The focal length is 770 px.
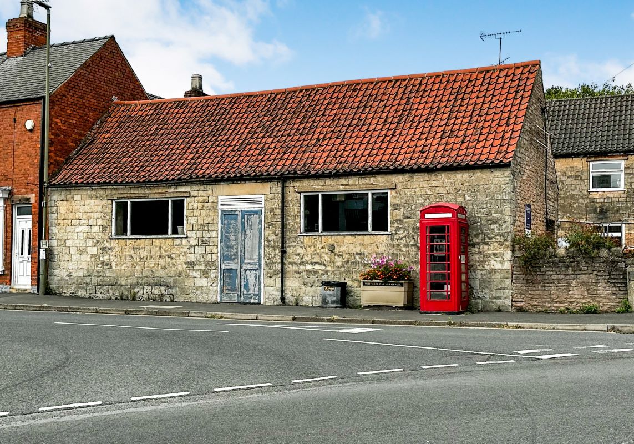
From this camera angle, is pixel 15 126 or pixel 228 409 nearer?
pixel 228 409

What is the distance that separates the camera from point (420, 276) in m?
19.5

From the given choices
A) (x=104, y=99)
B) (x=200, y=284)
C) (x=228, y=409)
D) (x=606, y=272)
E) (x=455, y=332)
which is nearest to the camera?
(x=228, y=409)

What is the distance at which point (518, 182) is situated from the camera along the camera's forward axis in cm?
2030

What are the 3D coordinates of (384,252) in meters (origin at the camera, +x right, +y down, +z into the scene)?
(1.78, 0.81, 20.50)

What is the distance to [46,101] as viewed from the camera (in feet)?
81.3

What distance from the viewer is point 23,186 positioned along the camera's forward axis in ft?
83.4

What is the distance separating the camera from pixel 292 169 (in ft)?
71.1

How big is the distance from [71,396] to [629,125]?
29.6 m

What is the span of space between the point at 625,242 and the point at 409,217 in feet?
51.6

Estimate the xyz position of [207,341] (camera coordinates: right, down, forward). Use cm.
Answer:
(-182, 197, 1280)

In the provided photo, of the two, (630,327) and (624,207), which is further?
(624,207)

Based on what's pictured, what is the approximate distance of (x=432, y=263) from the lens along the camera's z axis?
18609 mm

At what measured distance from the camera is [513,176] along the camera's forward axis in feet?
64.4

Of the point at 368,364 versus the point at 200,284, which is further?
the point at 200,284

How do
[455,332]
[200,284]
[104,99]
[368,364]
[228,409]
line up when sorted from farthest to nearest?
[104,99] → [200,284] → [455,332] → [368,364] → [228,409]

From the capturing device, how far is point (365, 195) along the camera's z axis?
68.8 feet

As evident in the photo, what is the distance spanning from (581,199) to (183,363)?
26.4 m

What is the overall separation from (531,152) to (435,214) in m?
5.03

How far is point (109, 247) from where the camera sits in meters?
23.8

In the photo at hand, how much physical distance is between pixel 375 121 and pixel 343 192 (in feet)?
9.03

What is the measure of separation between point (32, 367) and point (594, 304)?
13145 millimetres

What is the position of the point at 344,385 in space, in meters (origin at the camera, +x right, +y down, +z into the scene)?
(0.32, 1.86, 8.81)
